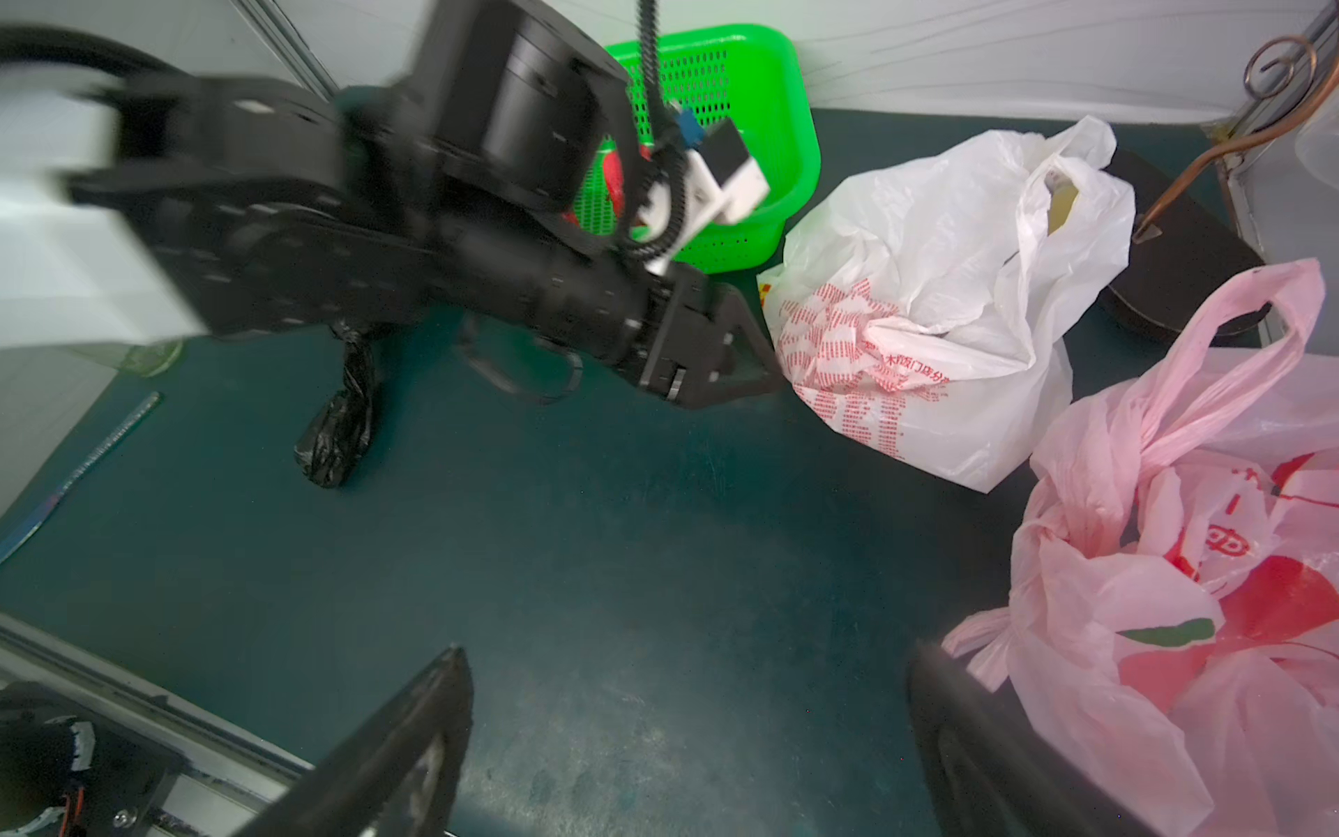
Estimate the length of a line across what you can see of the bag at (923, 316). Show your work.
True size ≈ 25.5 cm
Edge pixels: (871, 445), (999, 131)
Apparent size = √((999 − 871)² + (445 − 131)²) = 339 px
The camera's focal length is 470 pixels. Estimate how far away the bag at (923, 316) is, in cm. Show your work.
Distance from the camera = focal length × true size / apparent size = 470 × 25.5 / 339 = 35.4 cm
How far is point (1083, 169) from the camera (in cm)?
33.3
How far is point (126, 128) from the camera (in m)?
0.14
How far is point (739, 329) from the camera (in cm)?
26.2
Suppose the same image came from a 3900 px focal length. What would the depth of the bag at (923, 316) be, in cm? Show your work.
Distance from the camera = focal length × true size / apparent size = 3900 × 25.5 / 339 = 293.4 cm
